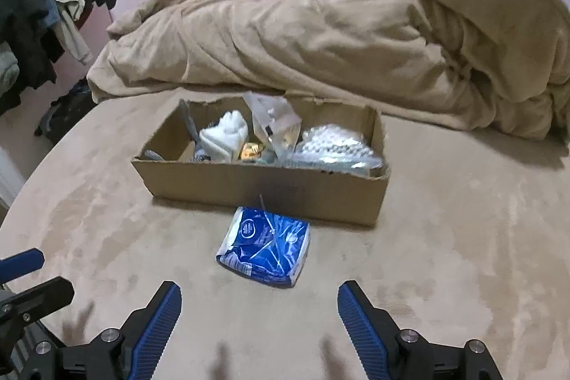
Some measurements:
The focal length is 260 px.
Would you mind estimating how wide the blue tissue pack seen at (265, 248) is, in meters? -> 0.073 m
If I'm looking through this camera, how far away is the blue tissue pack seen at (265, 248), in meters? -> 0.211 m
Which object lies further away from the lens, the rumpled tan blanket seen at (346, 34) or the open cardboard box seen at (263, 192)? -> The rumpled tan blanket
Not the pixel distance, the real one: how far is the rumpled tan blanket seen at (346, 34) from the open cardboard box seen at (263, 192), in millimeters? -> 287 mm
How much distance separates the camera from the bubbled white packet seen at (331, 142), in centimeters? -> 22.9 cm
